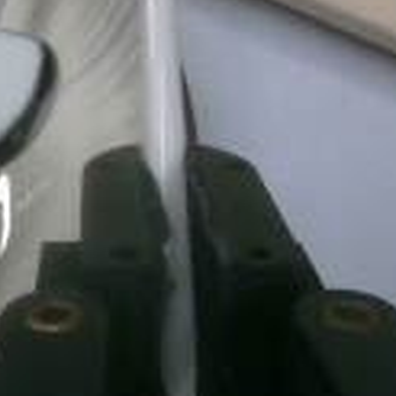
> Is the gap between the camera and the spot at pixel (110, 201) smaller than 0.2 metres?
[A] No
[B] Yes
B
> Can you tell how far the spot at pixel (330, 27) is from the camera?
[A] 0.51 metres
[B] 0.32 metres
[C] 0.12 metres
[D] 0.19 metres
D
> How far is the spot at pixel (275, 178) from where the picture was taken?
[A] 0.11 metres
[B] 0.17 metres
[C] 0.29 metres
B
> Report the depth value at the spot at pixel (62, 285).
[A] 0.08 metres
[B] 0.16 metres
A
